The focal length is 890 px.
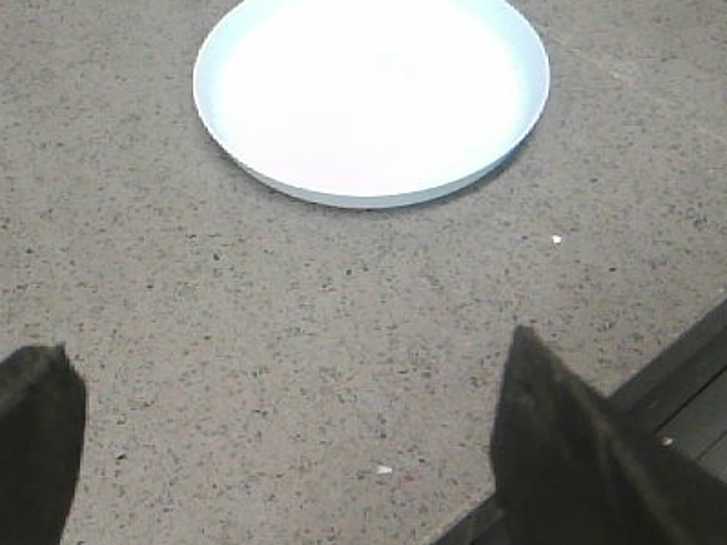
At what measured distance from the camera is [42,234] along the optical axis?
0.415 meters

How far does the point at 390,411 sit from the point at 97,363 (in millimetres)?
124

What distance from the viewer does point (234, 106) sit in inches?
18.07

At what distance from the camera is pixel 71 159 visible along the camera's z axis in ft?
1.465

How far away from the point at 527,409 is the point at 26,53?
46.7cm

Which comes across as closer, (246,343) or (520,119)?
(246,343)

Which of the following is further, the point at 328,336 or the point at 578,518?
the point at 328,336

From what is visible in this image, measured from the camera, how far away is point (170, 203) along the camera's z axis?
427 millimetres

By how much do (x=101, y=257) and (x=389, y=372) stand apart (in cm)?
14.5

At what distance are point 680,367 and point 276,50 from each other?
0.855 ft

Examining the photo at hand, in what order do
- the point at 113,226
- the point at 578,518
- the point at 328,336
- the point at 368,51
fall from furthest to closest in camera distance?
the point at 368,51, the point at 113,226, the point at 328,336, the point at 578,518

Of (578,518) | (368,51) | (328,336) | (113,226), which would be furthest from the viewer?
(368,51)

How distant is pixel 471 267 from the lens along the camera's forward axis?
0.403 metres

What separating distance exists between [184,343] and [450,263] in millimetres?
123

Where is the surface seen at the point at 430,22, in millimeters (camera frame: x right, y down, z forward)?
(38, -141, 501)

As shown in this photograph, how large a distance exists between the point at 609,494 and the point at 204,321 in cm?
30.9

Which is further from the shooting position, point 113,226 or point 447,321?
point 113,226

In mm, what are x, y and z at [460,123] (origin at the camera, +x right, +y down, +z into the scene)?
(49, -76, 452)

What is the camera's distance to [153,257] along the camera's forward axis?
0.407m

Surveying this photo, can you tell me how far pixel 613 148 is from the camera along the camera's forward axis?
0.447 metres

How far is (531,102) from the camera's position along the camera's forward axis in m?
0.447

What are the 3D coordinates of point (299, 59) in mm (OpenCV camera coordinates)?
(-35, -118, 485)

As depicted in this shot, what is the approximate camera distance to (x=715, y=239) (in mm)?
412
